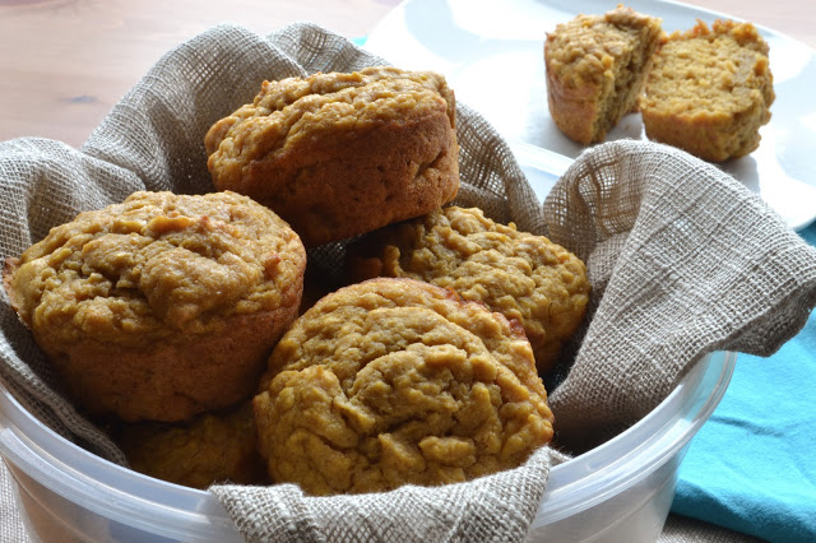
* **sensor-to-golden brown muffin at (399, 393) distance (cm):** 33
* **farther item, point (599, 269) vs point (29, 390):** point (599, 269)
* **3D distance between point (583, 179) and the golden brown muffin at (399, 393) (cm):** 13
